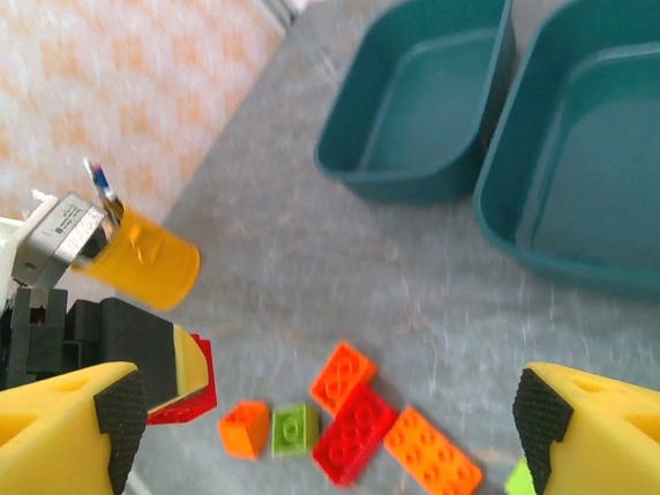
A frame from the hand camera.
Q: When passing the red lego at (347, 445) over to the small orange lego at (245, 426), does the object travel leftward in the photo?
A: yes
Q: Which direction, right or left from the camera's perspective, does the small orange lego at (245, 426) travel if someone pushes it directly toward the red lego at (347, 445)?
A: right
